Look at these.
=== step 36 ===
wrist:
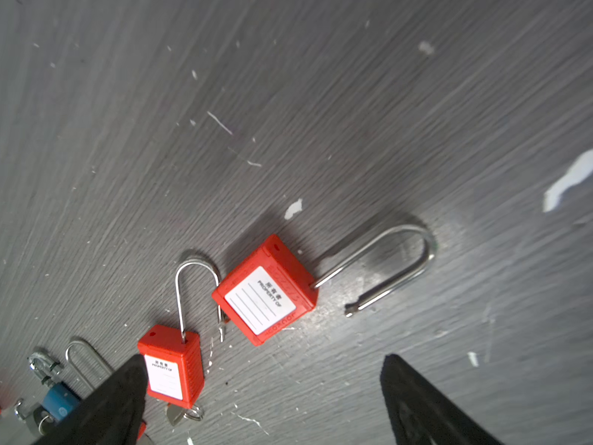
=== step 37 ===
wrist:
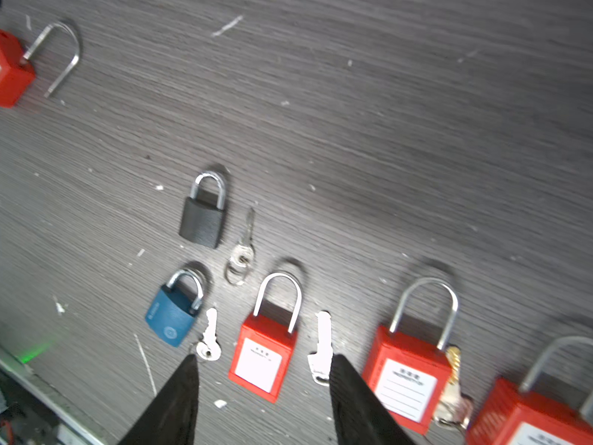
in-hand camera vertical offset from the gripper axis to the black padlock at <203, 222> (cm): up 0.7
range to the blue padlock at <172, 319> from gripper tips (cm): 12.9
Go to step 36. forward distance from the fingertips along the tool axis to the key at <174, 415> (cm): 5.2
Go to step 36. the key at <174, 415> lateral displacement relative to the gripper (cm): left 7.1
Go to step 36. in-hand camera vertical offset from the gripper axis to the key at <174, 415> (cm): down 12.9
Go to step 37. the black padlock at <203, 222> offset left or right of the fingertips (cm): left 4.4
